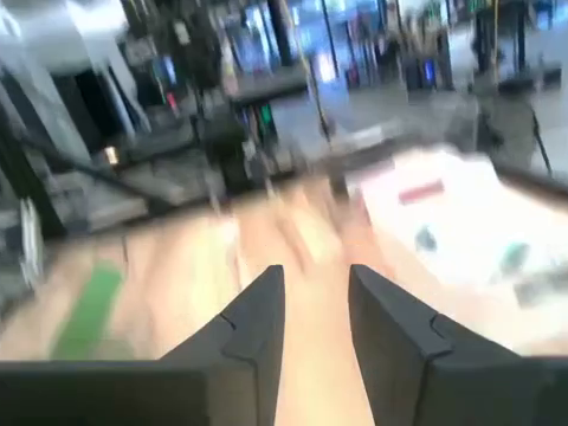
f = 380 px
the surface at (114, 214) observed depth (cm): 79.5
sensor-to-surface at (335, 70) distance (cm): 476.7
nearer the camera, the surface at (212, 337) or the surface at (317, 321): surface at (212, 337)
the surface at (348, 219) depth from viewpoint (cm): 55.2
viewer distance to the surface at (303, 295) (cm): 41.1
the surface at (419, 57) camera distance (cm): 447.6
